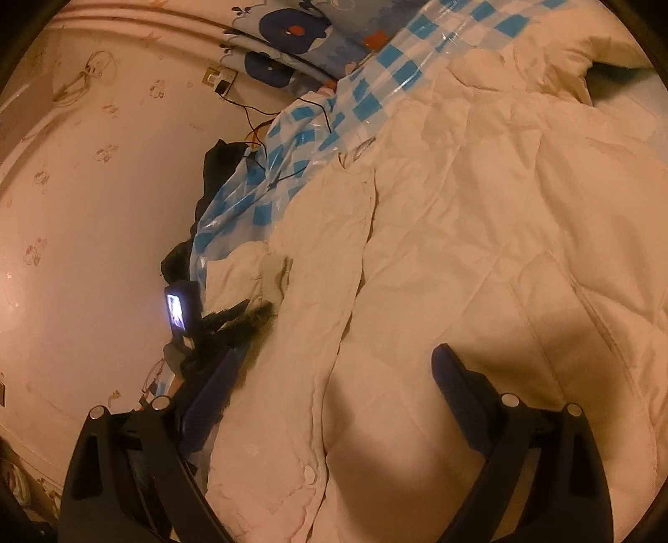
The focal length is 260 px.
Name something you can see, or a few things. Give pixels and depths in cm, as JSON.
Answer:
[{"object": "blue-checked plastic sheet", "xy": [301, 138], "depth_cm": 58.9}, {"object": "white padded coat", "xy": [459, 208], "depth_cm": 16.1}]

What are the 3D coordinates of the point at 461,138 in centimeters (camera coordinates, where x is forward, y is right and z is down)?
(18.8, 11.5, -13.0)

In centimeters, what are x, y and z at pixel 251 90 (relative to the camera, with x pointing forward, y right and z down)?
(82.6, -35.6, -80.1)

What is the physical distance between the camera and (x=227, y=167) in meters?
0.631

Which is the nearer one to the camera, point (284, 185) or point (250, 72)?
point (284, 185)

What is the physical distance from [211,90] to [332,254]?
1.108 meters

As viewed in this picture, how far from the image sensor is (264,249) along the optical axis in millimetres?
472

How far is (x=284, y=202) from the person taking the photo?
55.3 cm

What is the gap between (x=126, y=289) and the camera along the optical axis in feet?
2.092

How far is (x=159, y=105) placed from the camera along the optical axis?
84.2 centimetres

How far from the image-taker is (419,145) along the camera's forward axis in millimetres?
255

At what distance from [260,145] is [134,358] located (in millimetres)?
755

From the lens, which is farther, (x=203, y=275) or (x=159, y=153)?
(x=159, y=153)

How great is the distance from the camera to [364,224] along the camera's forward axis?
10.79 inches

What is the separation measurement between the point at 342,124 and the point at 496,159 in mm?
446

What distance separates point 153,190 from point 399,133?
0.951 m

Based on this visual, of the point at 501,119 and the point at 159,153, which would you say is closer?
the point at 501,119

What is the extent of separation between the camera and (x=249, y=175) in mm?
615
